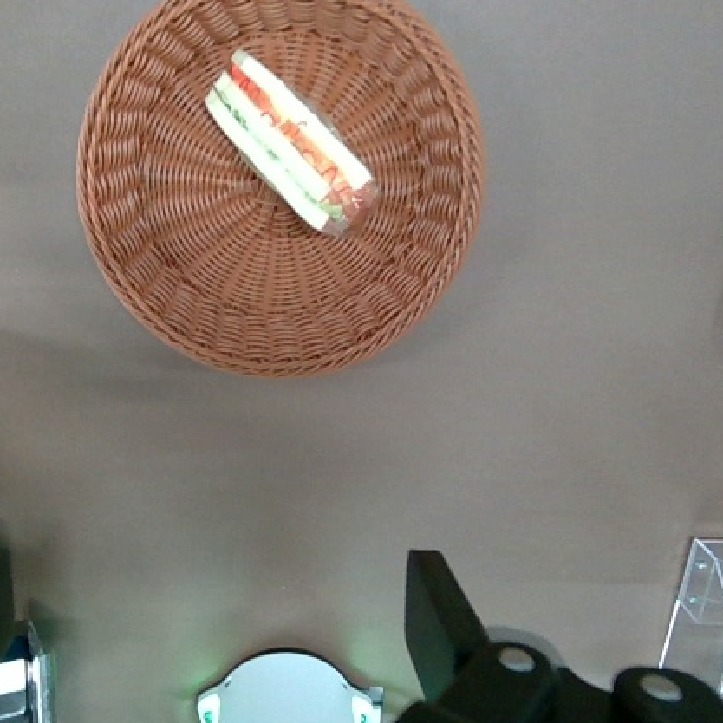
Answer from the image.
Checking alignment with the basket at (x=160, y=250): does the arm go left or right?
left
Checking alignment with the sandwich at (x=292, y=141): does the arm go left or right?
right
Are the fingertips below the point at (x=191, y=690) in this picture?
no
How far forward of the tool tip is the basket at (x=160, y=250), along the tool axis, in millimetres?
397
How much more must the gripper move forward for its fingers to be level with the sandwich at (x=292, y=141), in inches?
11.6
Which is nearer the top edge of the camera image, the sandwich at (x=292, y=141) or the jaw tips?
the sandwich at (x=292, y=141)
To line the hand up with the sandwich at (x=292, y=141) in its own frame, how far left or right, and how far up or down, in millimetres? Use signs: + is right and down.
[31, -137]
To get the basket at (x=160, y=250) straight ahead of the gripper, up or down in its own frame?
up
